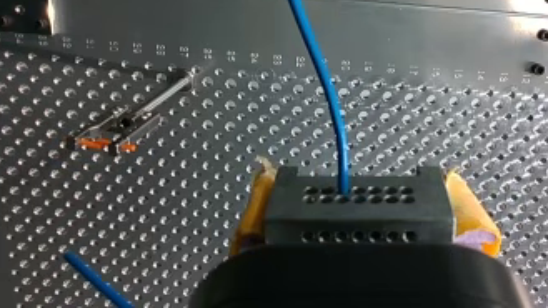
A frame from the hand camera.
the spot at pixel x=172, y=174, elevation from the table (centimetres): 0.0
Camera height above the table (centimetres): 43.2
